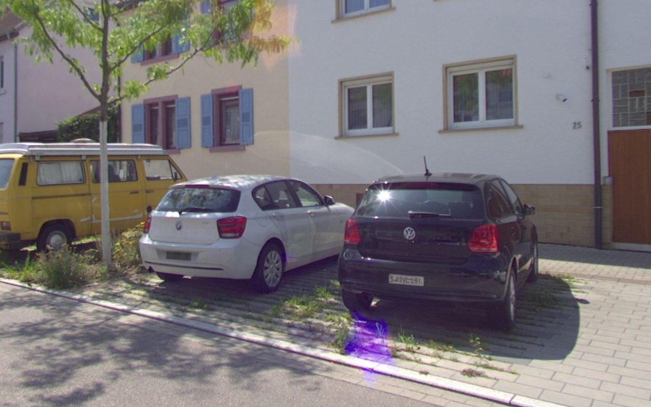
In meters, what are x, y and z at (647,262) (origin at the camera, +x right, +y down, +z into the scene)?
(4.85, 0.85, 9.27)

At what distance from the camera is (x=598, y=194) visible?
10870 mm

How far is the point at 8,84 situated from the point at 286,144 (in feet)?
50.0

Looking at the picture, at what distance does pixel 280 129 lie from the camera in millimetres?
14717

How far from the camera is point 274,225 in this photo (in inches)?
273

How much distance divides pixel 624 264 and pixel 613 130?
107 inches

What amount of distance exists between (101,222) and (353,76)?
22.3 ft

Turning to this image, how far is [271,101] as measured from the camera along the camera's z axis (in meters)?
14.8

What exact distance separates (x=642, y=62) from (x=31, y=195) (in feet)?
35.3

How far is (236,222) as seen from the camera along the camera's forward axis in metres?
6.50

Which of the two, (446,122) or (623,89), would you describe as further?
(446,122)

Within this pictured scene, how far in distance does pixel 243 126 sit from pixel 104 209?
5967 millimetres

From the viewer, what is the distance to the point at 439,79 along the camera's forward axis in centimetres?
1227

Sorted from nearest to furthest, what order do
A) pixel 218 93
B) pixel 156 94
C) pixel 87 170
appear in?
pixel 87 170, pixel 218 93, pixel 156 94

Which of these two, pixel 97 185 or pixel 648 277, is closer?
pixel 648 277

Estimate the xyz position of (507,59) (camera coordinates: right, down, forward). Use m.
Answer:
(3.62, -2.83, 11.58)

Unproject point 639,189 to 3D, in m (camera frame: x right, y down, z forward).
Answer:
(5.43, -0.28, 10.56)

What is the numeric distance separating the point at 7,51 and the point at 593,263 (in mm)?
23214

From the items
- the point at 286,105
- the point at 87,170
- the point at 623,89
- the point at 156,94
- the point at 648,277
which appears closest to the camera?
the point at 648,277

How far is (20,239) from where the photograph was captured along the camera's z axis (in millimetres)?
8807

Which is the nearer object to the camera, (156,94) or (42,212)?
(42,212)

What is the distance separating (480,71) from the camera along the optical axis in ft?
39.4

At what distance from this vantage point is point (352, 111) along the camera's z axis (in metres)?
14.1
